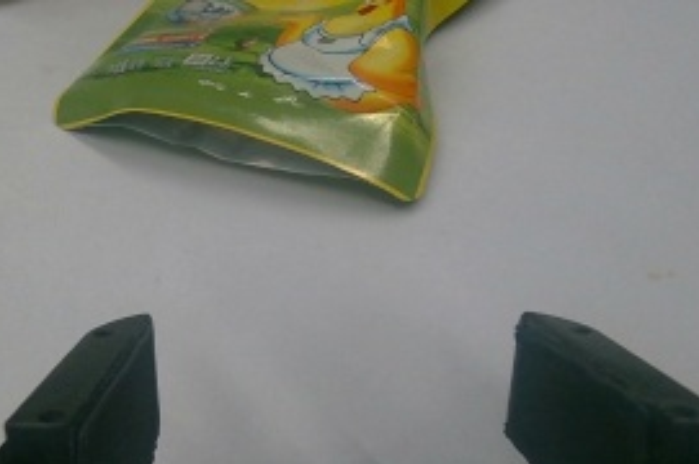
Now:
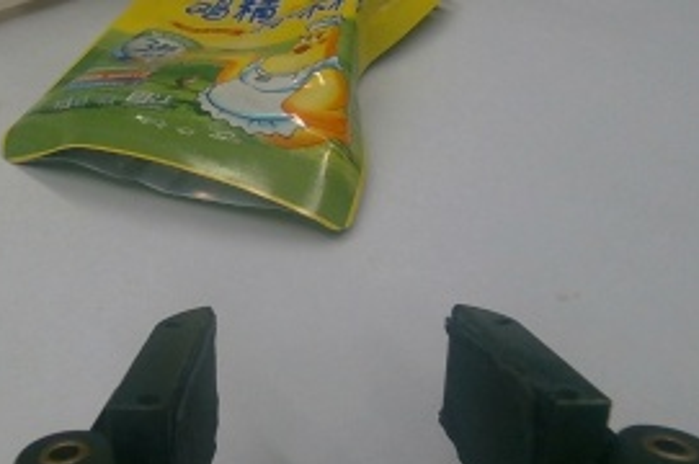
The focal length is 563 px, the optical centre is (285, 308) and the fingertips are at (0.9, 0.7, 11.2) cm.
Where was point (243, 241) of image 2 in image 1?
[305, 211]
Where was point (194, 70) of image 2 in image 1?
[254, 32]
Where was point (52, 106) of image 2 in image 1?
[106, 70]
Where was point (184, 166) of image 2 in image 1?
[243, 130]
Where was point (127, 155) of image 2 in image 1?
[185, 120]
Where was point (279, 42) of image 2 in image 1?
[340, 4]
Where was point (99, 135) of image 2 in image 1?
[155, 99]
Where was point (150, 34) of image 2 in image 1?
out of view
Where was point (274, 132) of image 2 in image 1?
[341, 96]
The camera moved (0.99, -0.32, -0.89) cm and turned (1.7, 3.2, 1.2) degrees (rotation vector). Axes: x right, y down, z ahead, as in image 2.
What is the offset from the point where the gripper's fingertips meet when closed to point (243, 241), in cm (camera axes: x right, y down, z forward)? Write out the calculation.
Match in image 1: (305, 211)
Lens distortion: small
Without the rotation = (305, 211) rotated by (-1.7, -3.2, -1.2) degrees = (272, 228)
Parallax in x = 272 - 243 = 29 px
Pixels from centre = 272 - 285 = -13 px
Depth = (focal length · move right - pixels from centre · move ahead) / parallax = (563 · 0.99 - (-13) · (-0.89)) / 29 = (557.37 - 11.57) / 29 = 545.8 / 29 = 18.8 cm
Right of the camera = (x - centre x) · depth / focal length = (243 - 285) · 18.8 / 563 = -1.4 cm
Down from the camera = (y - centre y) · depth / focal length = (241 - 308) · 18.8 / 563 = -2.2 cm
Offset = (right, down, depth) - fingertips = (-1.4, -2.2, 18.8) - (0.9, 0.7, 11.2) = (-2.3, -2.9, 7.6) cm
Would closing now pinch that exact spot? no
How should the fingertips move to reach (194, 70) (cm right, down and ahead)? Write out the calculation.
Match in image 1: (254, 32)
Lens distortion: small
Without the rotation = (254, 32) rotated by (-1.7, -3.2, -1.2) degrees = (217, 52)
Parallax in x = 217 - 194 = 23 px
Pixels from centre = 217 - 285 = -68 px
Depth = (focal length · move right - pixels from centre · move ahead) / parallax = (563 · 0.99 - (-68) · (-0.89)) / 23 = (557.37 - 60.52) / 23 = 496.85 / 23 = 21.6 cm
Right of the camera = (x - centre x) · depth / focal length = (194 - 285) · 21.6 / 563 = -3.5 cm
Down from the camera = (y - centre y) · depth / focal length = (70 - 308) · 21.6 / 563 = -9.1 cm
Offset = (right, down, depth) - fingertips = (-3.5, -9.1, 21.6) - (0.9, 0.7, 11.2) = (-4.4, -9.8, 10.4) cm
Would closing now pinch that exact spot? no
